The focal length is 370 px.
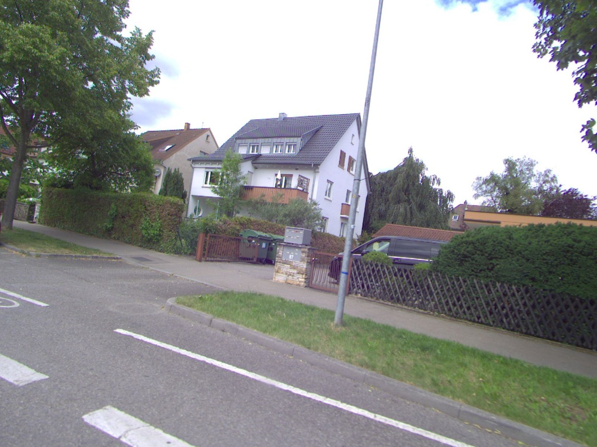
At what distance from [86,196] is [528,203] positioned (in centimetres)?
3214

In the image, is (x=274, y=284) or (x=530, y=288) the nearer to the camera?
(x=530, y=288)

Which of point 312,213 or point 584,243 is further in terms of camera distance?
point 312,213

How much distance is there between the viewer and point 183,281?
31.4 feet

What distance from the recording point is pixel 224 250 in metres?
16.2

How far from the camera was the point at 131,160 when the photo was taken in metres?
18.7

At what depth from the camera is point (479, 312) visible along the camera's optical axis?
767cm

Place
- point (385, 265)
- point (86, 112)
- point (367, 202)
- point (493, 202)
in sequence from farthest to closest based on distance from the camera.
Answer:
point (367, 202)
point (493, 202)
point (86, 112)
point (385, 265)

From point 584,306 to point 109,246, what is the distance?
14664mm

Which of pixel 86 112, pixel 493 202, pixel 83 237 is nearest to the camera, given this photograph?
pixel 86 112

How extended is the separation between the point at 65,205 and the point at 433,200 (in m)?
32.6

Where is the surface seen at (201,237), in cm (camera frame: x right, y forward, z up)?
(-340, 1297, -47)

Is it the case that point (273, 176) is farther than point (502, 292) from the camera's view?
Yes

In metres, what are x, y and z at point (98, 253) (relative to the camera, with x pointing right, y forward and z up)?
(-6.44, 11.86, -0.93)

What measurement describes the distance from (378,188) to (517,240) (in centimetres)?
3045

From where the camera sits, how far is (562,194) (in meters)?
32.0

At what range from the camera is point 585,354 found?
6.30 m

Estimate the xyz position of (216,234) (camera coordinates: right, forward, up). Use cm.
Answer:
(-348, 1573, -45)

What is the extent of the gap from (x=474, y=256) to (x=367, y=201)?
101ft

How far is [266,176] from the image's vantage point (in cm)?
2954

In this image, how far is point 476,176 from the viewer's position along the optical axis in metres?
35.4

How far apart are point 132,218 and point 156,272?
18.5 feet

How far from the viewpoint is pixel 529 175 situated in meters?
33.9
